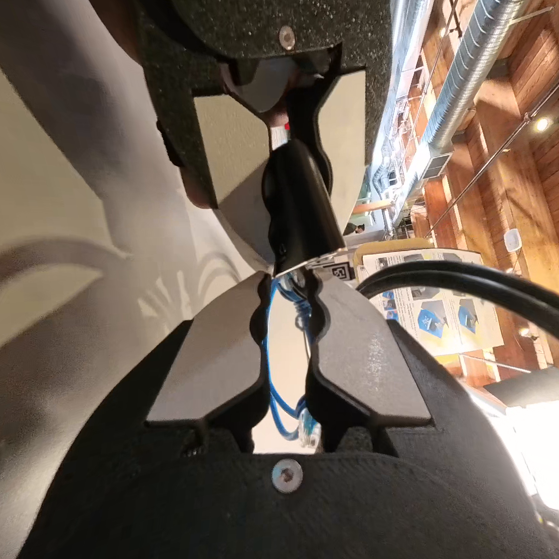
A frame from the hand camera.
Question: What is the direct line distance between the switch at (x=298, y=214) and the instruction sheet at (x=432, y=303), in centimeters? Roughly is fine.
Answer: 69

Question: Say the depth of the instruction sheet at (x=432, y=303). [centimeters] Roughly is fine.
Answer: 68

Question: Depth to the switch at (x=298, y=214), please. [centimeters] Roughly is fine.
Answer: 12

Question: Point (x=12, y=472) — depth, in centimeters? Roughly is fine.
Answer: 8

